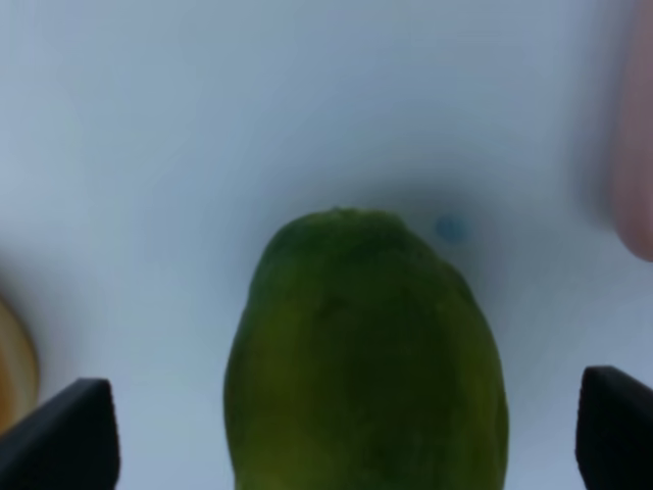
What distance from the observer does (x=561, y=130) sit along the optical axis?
6.11 inches

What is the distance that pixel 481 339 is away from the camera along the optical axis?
0.126m

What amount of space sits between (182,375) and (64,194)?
59 mm

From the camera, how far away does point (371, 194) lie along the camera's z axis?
0.530ft

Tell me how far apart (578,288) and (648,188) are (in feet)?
0.101

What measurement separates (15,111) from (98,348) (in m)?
0.068

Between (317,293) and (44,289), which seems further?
(44,289)

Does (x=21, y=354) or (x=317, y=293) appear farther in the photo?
(x=21, y=354)

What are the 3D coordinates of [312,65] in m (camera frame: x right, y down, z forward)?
(-0.003, -0.046, 0.155)

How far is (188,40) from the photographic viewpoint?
0.156 metres

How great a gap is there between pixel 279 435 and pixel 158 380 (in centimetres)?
7.3

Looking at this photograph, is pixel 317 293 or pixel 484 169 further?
pixel 484 169

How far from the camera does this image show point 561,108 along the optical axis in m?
0.154

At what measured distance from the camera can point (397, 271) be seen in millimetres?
124

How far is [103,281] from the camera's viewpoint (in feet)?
0.562

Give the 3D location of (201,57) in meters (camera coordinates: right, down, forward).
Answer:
(-0.031, -0.049, 0.156)

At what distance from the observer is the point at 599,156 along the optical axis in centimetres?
15.6
